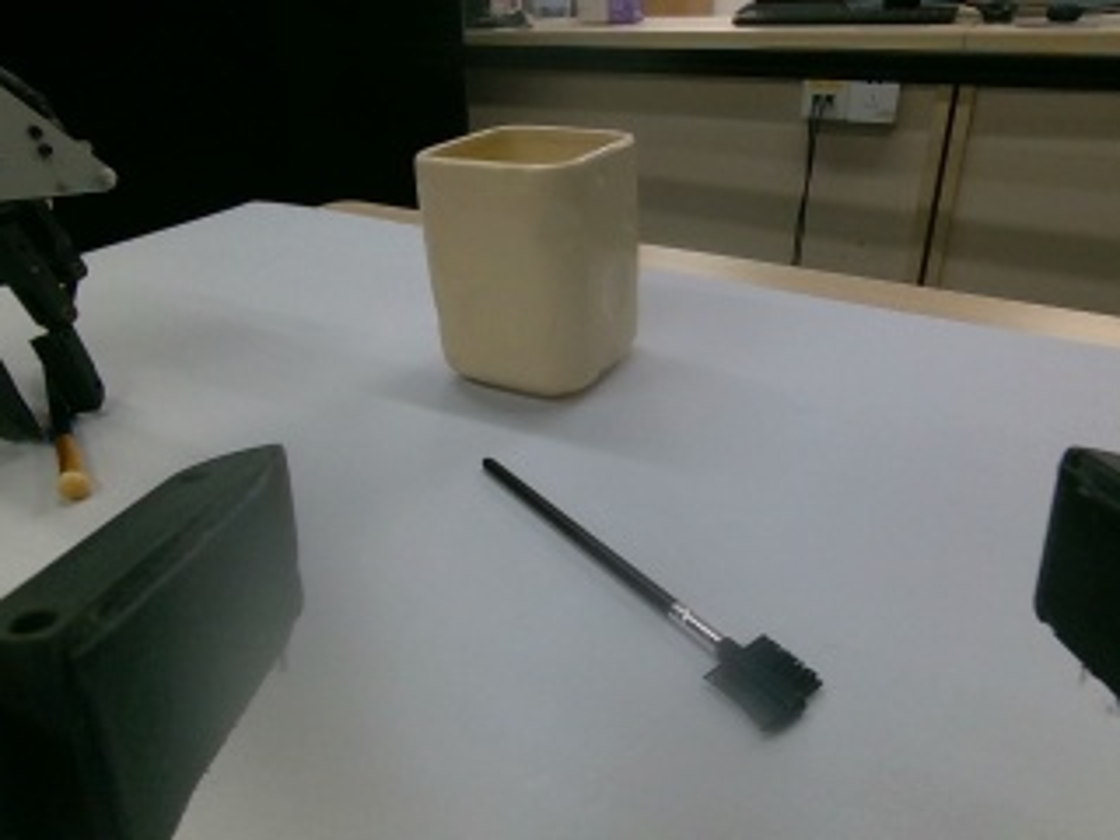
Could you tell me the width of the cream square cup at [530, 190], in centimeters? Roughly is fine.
10 centimeters.
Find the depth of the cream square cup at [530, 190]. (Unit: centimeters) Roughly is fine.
31 centimeters.
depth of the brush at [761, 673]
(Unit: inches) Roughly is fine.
8 inches.
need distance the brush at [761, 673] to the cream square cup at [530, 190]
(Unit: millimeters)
202 millimeters.
